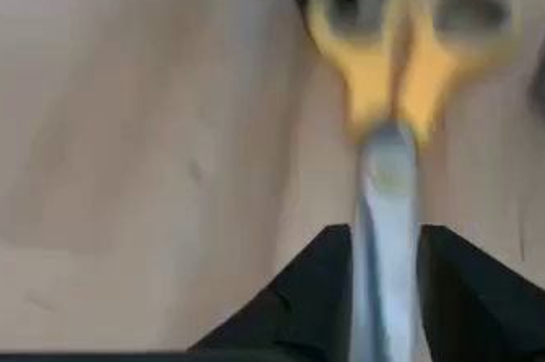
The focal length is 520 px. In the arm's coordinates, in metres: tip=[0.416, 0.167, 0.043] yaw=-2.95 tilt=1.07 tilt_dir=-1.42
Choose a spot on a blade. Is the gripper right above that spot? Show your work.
Blade: pixel (381, 206)
Going straight down, the gripper lands at: (357, 316)
Gap right in the picture ≈ 0.007 m
Gap up in the picture ≈ 0.033 m
Picture right, in the arm's axes = (cos(yaw), sin(yaw)) = (cos(-2.95), sin(-2.95)) = (-0.982, -0.190)
Picture up, in the arm's axes = (-sin(yaw), cos(yaw)) = (0.190, -0.982)
Move = gap right · picture right + gap up · picture up = 0.007 · (-0.982, -0.190) + 0.033 · (0.190, -0.982) = (-0.001, -0.034) m
Target = tip + move = (0.416, 0.167) + (-0.001, -0.034) = (0.415, 0.133) m
Length of the move = √((-0.001)² + (-0.034)²) = 0.034 m
Lined up (within 0.02 m)? 0.034 ≥ 0.02, so no
